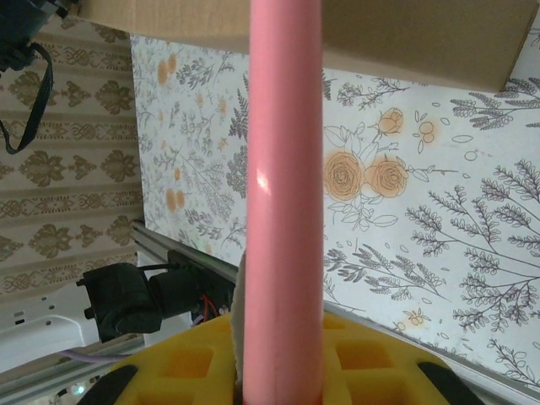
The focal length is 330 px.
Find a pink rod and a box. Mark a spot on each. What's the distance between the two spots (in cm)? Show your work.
Pink rod: at (283, 274), depth ≈ 5.2 cm
Box: at (461, 44), depth ≈ 14.0 cm
Gap in the image plane ≈ 11.2 cm
Depth gap = 14.0 - 5.2 = 8.8 cm
Distance = sqrt(gap in the image plane^2 + depth gap^2) = sqrt(11.2^2 + 8.8^2) = 14.2 cm
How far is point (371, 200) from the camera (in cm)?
24.7
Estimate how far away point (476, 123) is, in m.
0.186
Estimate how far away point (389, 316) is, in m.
0.245
